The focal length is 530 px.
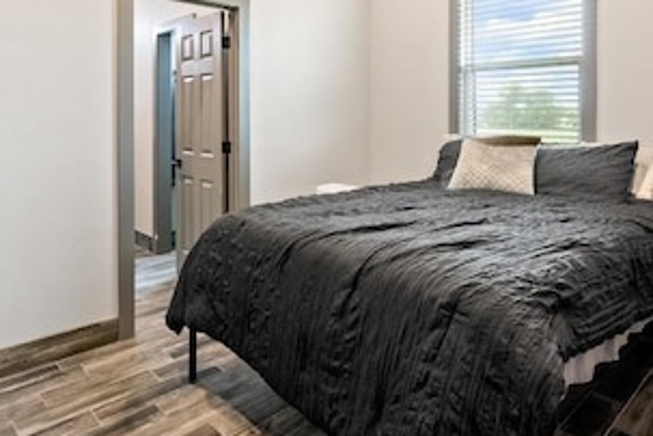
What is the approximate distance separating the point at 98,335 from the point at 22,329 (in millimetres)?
396

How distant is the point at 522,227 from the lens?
2257mm

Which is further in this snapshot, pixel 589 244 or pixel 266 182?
pixel 266 182

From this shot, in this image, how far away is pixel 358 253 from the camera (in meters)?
1.92

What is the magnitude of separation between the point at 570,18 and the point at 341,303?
264 cm

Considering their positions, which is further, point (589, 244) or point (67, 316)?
point (67, 316)

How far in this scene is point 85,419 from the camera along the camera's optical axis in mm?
2456

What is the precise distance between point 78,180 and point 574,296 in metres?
2.55

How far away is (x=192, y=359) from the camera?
8.94ft

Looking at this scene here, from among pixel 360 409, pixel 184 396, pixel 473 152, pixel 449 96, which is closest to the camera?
pixel 360 409

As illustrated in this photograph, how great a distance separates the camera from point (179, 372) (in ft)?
9.38

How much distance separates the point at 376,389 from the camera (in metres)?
1.72

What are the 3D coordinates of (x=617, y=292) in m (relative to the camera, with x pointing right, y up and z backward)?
(1.09, -0.26, -2.03)

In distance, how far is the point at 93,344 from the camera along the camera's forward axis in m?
3.14

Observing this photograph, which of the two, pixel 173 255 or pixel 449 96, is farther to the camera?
pixel 173 255

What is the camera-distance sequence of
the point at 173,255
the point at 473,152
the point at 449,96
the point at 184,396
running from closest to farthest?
the point at 184,396
the point at 473,152
the point at 449,96
the point at 173,255

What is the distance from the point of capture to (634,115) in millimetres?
3048

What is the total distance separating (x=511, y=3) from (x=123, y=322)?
330 centimetres

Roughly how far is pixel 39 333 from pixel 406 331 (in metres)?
2.19

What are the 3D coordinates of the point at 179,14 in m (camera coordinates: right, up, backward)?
(-1.33, 1.87, -4.56)

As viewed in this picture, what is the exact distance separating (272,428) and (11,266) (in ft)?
5.20

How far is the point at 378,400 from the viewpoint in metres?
1.72

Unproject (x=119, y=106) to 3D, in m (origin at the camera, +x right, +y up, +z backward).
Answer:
(-1.21, 0.67, -3.03)
